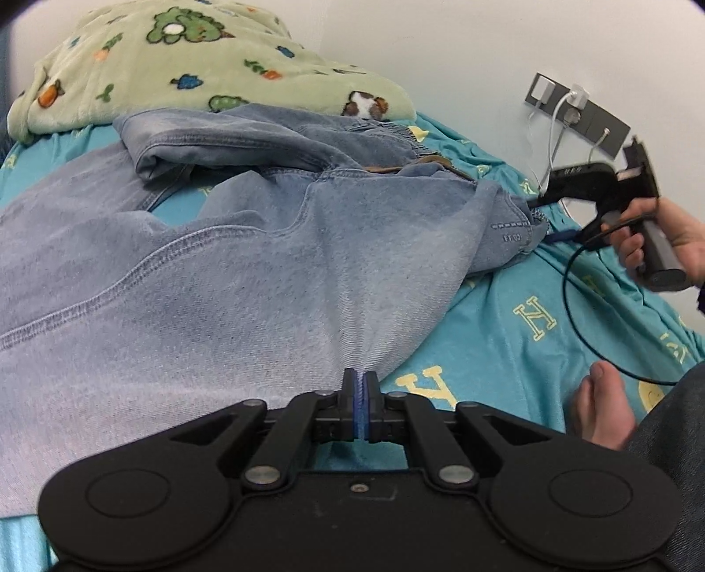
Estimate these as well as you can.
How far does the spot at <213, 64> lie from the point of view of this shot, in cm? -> The camera is 44.3 centimeters from the spot at <213, 64>.
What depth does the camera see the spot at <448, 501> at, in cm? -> I'd estimate 5.1 centimeters.
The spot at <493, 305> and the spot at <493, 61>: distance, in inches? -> About 26.3 inches, straight-line.
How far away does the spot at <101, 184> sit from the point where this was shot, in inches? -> Estimated at 10.5 inches.
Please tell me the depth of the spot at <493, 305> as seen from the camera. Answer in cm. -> The camera is 29.8 centimeters from the spot at <493, 305>.
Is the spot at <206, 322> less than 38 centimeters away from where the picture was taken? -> yep
